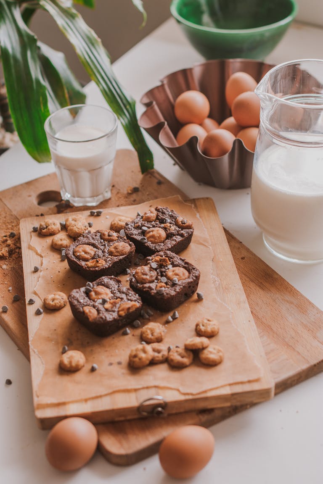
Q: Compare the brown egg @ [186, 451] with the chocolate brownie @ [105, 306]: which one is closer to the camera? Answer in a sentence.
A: Pretty sure it's the brown egg.
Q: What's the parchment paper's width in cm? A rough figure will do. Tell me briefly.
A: Roughly 19 centimetres.
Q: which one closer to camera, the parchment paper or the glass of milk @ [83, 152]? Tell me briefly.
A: Looks like the parchment paper.
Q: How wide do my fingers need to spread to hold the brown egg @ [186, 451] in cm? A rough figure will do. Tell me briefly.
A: Close to 4 centimetres.
